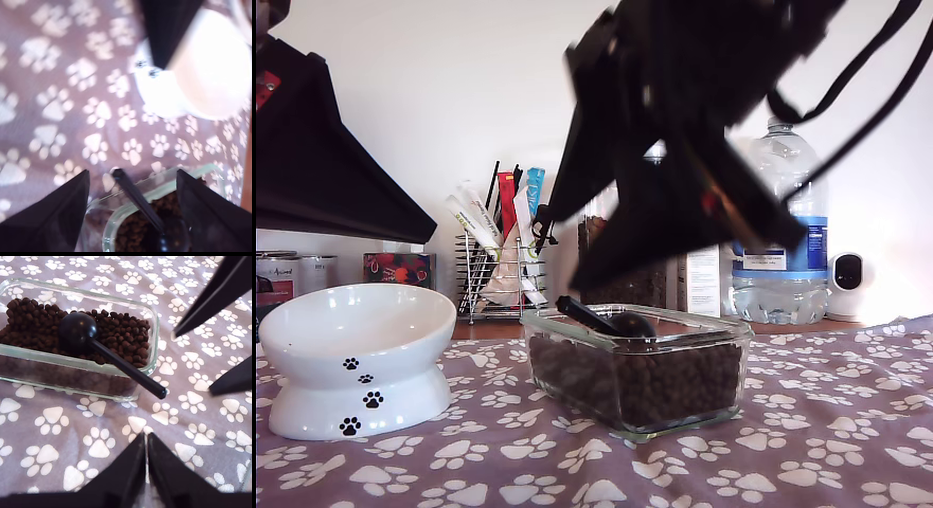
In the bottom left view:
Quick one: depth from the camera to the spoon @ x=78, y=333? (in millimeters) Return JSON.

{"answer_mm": 282}

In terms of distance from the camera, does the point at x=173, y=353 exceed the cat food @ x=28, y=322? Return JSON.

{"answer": true}

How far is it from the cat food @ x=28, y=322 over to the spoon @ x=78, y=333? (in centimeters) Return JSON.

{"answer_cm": 7.3}

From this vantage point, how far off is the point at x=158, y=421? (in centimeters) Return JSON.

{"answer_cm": 28.7}

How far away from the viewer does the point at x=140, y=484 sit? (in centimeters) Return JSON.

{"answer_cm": 10.6}

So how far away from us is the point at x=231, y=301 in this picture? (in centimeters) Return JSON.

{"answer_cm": 14.2}

